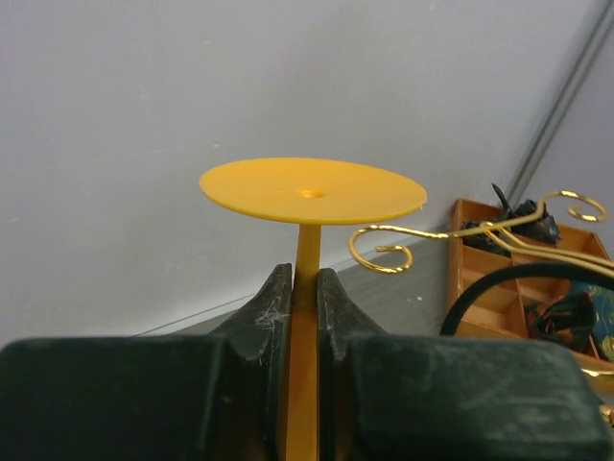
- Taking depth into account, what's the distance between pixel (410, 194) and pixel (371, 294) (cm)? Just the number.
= 47.4
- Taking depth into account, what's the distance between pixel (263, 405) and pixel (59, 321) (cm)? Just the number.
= 44.0
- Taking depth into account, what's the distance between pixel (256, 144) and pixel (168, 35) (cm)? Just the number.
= 14.3
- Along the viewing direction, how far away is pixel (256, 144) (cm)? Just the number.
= 42.8
